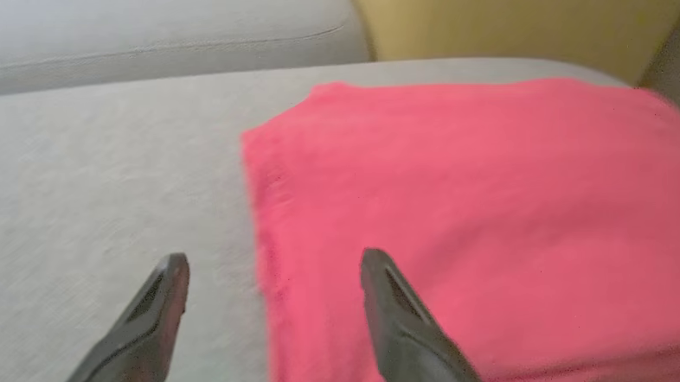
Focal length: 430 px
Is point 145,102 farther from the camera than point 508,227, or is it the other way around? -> point 145,102
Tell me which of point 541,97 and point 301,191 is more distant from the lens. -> point 541,97
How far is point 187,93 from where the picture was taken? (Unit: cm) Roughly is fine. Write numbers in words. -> thirty-one centimetres
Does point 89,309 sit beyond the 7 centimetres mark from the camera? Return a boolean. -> true
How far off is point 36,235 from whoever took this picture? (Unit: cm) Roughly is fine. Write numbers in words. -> nineteen centimetres
